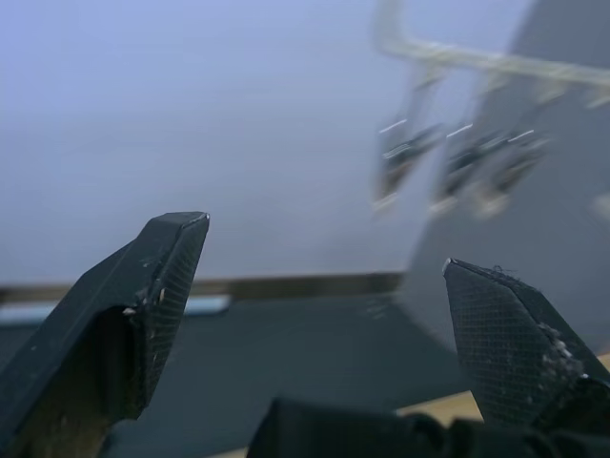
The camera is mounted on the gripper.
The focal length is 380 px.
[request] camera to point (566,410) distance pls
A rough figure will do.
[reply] 6 cm or so.
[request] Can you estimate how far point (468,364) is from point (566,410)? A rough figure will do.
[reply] That's roughly 3 cm.
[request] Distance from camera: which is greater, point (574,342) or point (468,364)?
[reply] Probably point (468,364).
